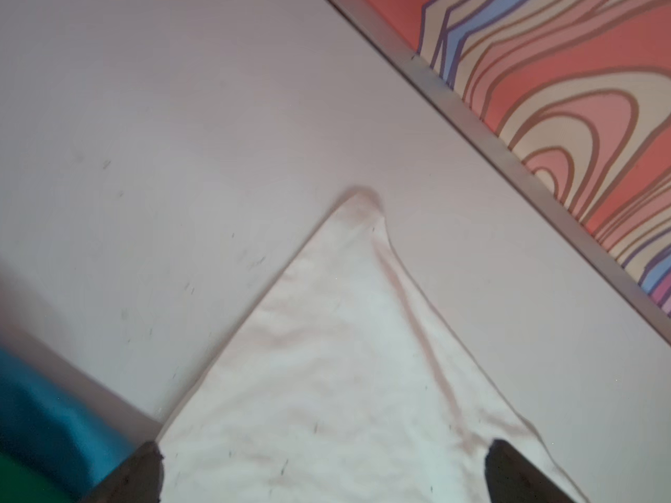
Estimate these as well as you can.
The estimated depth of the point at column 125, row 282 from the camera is 20.8 centimetres.
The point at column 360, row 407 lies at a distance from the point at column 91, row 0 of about 30.1 centimetres.
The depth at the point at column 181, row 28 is 23.0 centimetres.
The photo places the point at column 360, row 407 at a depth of 25.2 centimetres.
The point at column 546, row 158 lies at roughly 31.9 centimetres from the camera.
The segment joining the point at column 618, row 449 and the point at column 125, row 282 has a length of 43.7 centimetres.
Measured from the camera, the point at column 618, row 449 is 33.0 centimetres away.
